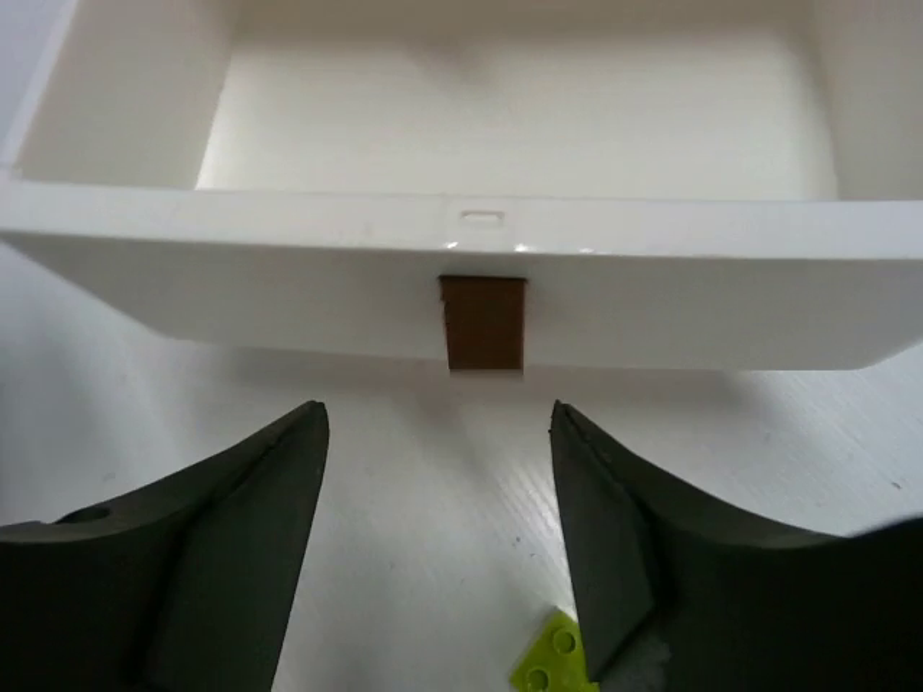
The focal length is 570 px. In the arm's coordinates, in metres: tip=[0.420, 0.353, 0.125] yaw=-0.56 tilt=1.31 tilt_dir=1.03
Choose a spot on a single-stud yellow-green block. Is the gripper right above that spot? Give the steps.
Single-stud yellow-green block: at (553, 666)
Going straight down, the gripper lands at: (462, 490)
Offset right in the picture ≈ 0.034 m
Offset up in the picture ≈ -0.066 m
Picture right, in the arm's axes = (cos(yaw), sin(yaw)) = (cos(-0.56), sin(-0.56)) = (0.847, -0.531)
Picture up, in the arm's axes = (-sin(yaw), cos(yaw)) = (0.531, 0.847)
Move = offset right · picture right + offset up · picture up = 0.034 · (0.847, -0.531) + (-0.066) · (0.531, 0.847) = (-0.006, -0.074) m
Goal = tip + move = (0.420, 0.353) + (-0.006, -0.074) = (0.414, 0.279) m
Distance to move = √((-0.006)² + (-0.074)²) = 0.074 m
Lined up (within 0.02 m)? 0.074 ≥ 0.02, so no
